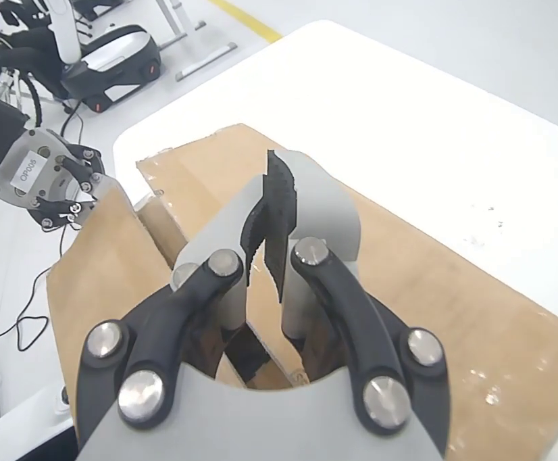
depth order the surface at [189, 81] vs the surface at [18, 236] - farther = The surface at [189, 81]
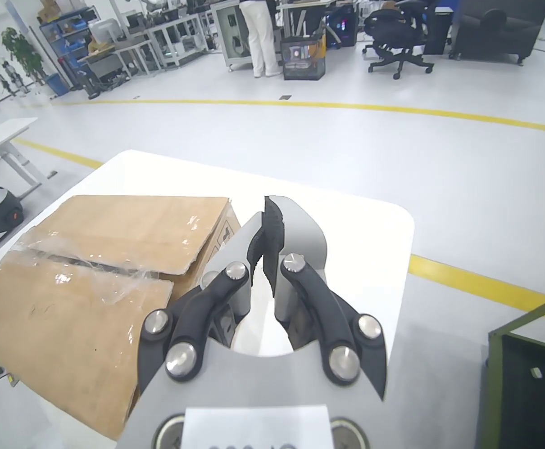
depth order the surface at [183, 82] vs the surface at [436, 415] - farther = The surface at [183, 82]
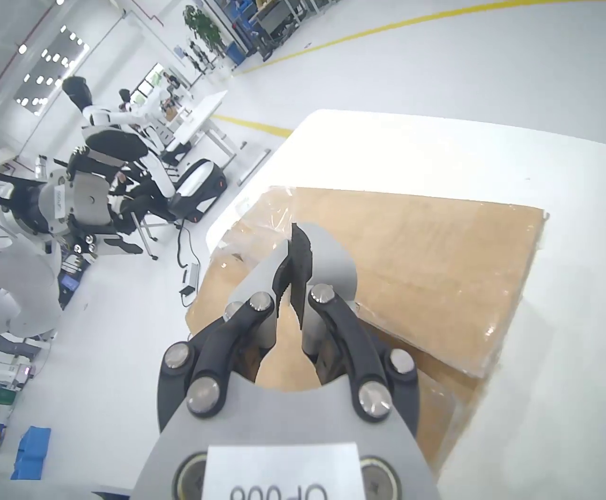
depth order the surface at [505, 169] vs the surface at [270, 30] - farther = The surface at [270, 30]
